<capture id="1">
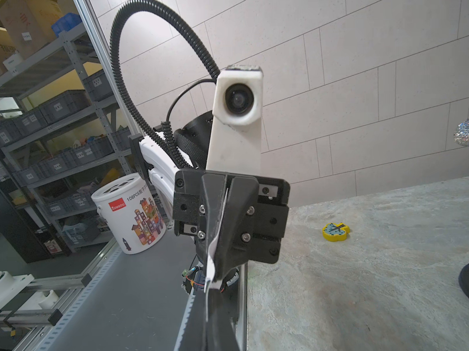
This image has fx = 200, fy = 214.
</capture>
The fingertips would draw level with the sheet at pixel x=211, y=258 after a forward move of 2.4cm.
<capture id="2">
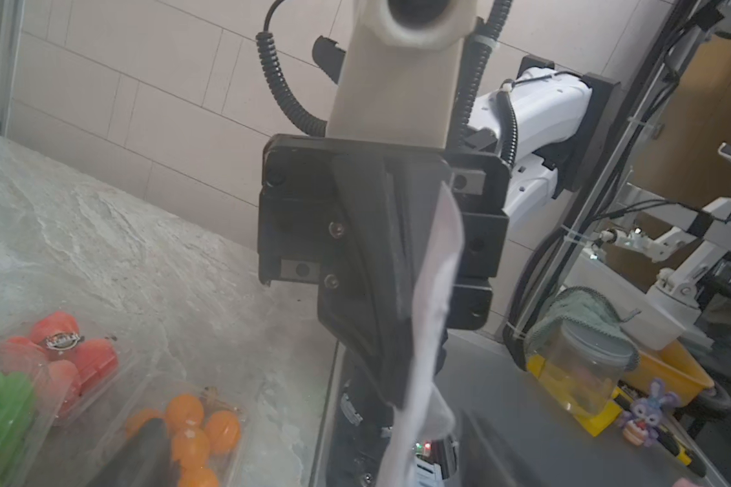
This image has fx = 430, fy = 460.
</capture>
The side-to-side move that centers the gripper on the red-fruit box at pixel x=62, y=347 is 20.9cm left.
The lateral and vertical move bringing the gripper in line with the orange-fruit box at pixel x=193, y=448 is 9.3cm left and 22.8cm down.
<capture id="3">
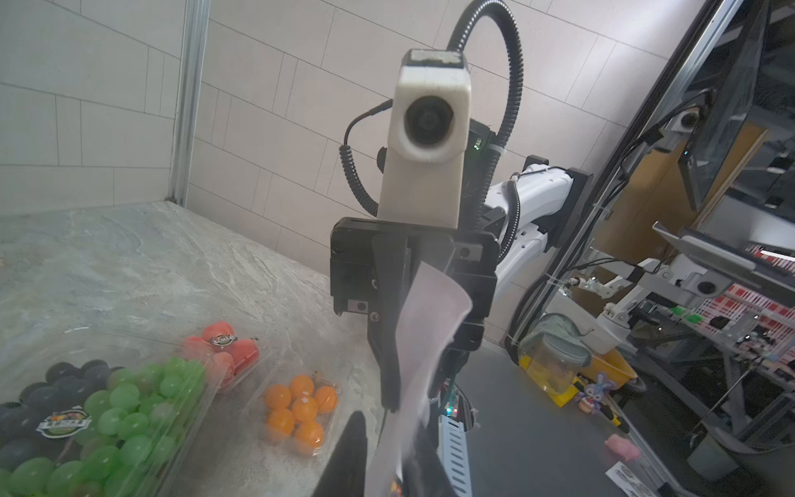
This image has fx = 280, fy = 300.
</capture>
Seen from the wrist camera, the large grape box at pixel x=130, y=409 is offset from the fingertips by 20.9cm left.
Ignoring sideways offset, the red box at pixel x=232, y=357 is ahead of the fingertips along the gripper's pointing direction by 19.5cm.
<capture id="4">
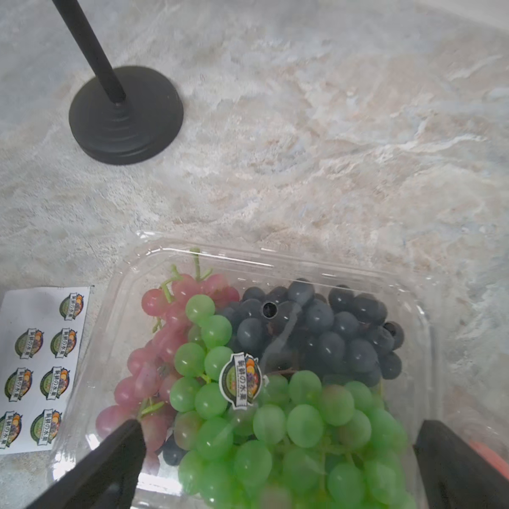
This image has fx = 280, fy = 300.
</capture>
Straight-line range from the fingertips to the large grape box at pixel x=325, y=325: 8.9cm.
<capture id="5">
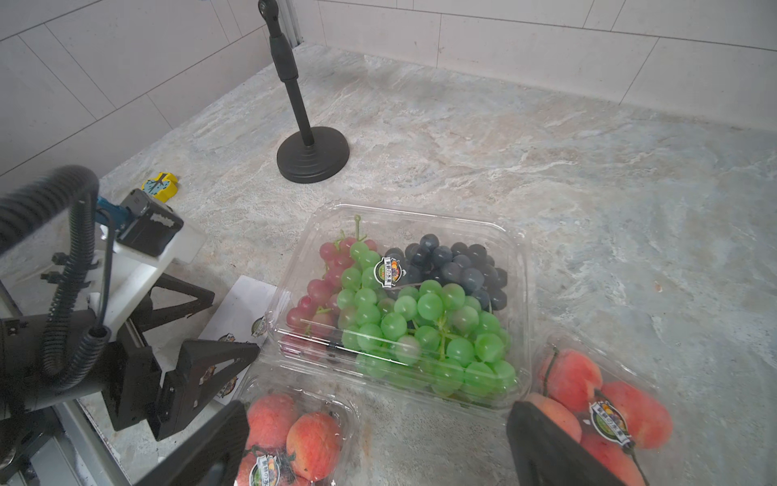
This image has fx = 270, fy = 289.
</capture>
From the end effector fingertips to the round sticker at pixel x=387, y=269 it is 12.4cm.
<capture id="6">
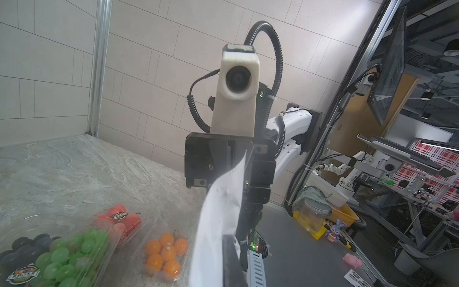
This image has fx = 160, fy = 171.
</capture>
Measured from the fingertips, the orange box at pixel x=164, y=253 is 29.7cm away.
